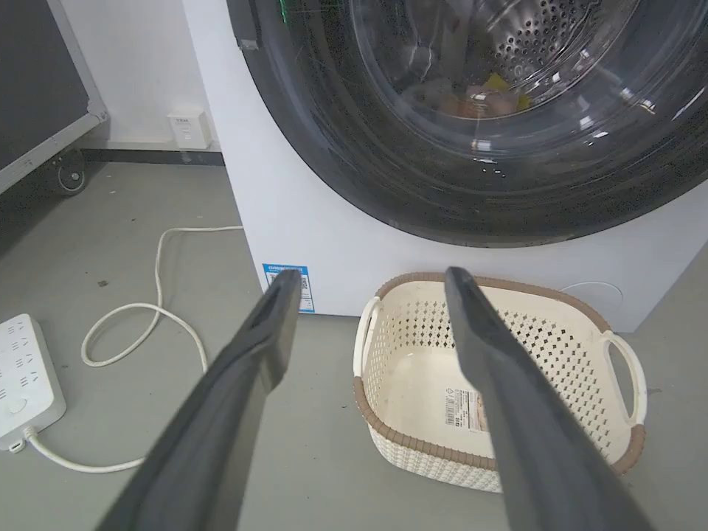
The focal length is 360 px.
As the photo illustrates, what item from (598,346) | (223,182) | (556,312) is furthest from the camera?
(223,182)

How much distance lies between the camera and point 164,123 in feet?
3.384

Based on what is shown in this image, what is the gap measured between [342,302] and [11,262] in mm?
785

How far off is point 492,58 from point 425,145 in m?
0.109

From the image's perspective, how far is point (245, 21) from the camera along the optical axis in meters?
0.298

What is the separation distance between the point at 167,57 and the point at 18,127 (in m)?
0.363

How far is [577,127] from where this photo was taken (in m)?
0.363

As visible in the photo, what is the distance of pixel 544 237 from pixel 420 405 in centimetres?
29.3

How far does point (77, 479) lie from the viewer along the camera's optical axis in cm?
48.4

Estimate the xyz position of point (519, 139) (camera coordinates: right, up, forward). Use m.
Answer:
(0.186, 0.142, 0.390)

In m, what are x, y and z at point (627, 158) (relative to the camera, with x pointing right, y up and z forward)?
(0.268, 0.104, 0.328)

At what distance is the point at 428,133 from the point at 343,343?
0.365 m

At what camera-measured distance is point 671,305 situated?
626 millimetres

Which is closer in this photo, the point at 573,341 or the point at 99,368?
the point at 573,341

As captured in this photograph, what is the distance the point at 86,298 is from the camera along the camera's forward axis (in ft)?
2.376

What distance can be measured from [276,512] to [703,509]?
52.9 centimetres

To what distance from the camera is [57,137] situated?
0.883 metres

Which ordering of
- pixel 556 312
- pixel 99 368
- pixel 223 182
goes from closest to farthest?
pixel 556 312
pixel 99 368
pixel 223 182

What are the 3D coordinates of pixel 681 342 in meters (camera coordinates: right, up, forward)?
(0.564, -0.134, 0.571)

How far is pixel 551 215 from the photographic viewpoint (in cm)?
37.7

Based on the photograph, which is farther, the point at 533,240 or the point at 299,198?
the point at 299,198

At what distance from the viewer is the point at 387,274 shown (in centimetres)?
53.1

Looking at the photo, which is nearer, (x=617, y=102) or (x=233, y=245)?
(x=617, y=102)
